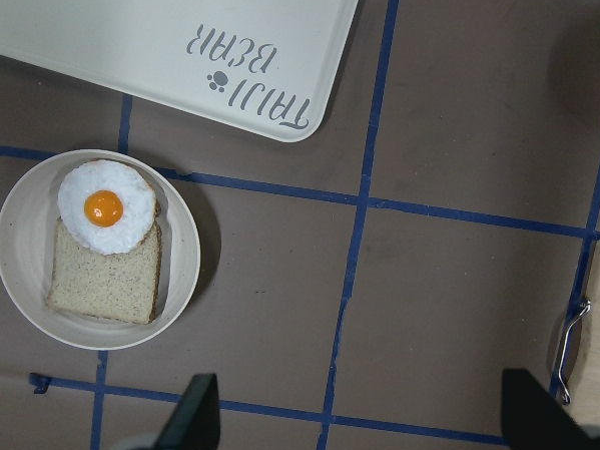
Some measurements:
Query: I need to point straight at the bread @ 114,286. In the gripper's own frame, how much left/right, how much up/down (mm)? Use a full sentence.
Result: Aligning the claw with the bread @ 114,286 in the gripper frame takes 220 mm left and 48 mm down.
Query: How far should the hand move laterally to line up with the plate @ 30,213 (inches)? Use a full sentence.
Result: Compared with the fingertips, the plate @ 30,213 sits off to the side by 11.9 in left.
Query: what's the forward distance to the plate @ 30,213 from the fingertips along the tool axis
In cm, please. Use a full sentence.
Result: The approach depth from the fingertips to the plate @ 30,213 is about 30.4 cm.
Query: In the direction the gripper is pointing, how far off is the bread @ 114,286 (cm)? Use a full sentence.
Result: Moving straight along its axis, the tool tip reaches the level of the bread @ 114,286 after 29.9 cm.
